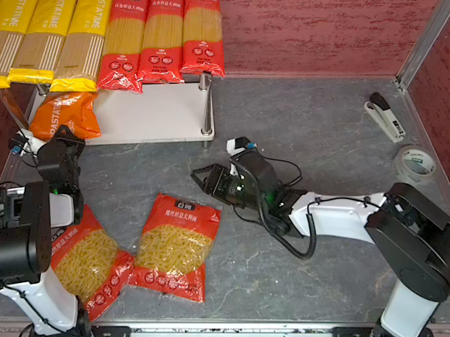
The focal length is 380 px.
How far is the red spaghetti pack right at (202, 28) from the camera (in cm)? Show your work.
Opposite edges: (183, 28), (222, 28)
Actual size ≈ 8.4 cm
Apparent size = 222 - 183 = 39 px
Depth = focal length × actual size / apparent size = 380 × 8.4 / 39 = 81.8 cm
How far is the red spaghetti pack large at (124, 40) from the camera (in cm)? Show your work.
Opposite edges: (103, 38), (145, 41)
Actual size ≈ 8.6 cm
Apparent size = √((145 - 103)² + (41 - 38)²) = 42 px
Depth = focal length × actual size / apparent size = 380 × 8.6 / 42 = 77.8 cm
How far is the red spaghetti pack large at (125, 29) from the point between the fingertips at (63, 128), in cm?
31.5
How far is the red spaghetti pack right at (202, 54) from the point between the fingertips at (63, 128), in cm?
42.1
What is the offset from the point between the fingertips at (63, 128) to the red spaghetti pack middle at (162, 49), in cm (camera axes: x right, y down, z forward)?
26.6, -16.5, -18.6
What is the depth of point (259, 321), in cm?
79.8
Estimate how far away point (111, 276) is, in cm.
79.7
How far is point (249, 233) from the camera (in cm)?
90.8
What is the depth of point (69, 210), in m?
0.709
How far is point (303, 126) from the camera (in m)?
1.115
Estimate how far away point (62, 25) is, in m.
0.818
